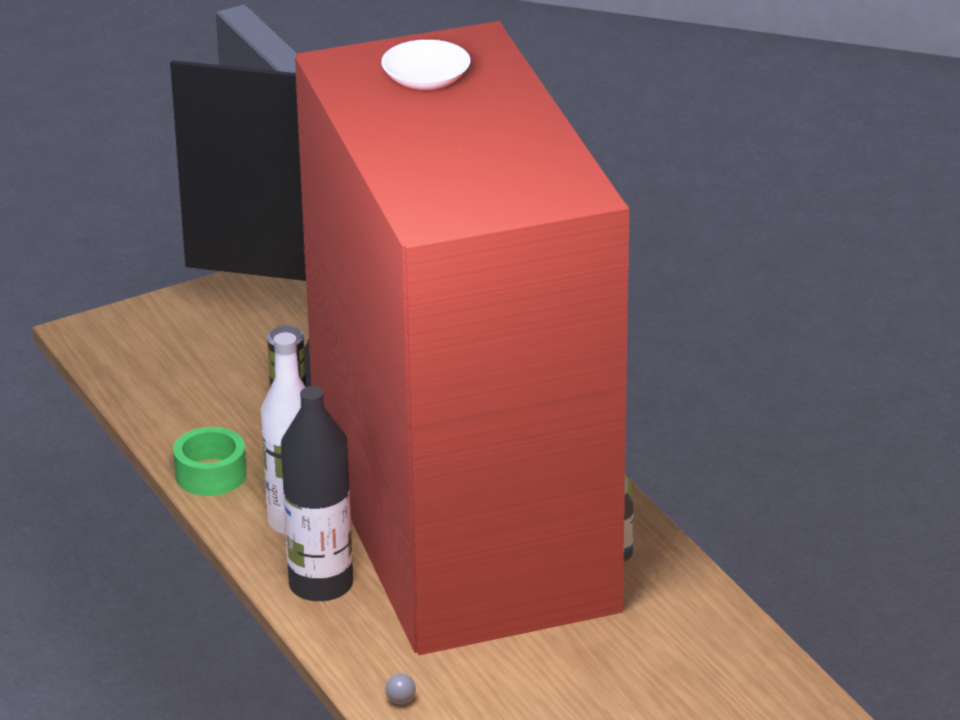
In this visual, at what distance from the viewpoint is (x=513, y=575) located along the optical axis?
4.208 metres

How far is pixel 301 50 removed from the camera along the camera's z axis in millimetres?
7431

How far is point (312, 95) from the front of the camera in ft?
13.848

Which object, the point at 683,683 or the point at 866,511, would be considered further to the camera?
the point at 866,511

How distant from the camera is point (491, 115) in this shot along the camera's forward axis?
4.146 metres

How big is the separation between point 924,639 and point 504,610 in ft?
5.179

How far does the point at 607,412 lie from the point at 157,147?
313.0 cm

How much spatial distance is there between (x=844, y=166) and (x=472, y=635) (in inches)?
115.92

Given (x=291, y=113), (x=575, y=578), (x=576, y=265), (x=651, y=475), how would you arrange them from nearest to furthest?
(x=576, y=265)
(x=575, y=578)
(x=291, y=113)
(x=651, y=475)

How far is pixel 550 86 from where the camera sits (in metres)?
7.276

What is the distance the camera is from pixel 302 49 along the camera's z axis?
24.393 ft

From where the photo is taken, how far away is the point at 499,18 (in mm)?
7550

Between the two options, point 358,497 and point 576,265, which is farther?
point 358,497

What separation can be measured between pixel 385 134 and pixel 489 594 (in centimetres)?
61.9

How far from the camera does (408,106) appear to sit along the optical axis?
4.168 m

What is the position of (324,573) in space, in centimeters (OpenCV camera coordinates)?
(-20.8, 28.6, 430.4)

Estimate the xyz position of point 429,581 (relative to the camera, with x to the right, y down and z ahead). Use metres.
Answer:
(-0.065, 0.287, 4.170)

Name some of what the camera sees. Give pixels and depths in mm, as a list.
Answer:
- ball (400,688): 4125 mm
- bowl (425,64): 4250 mm
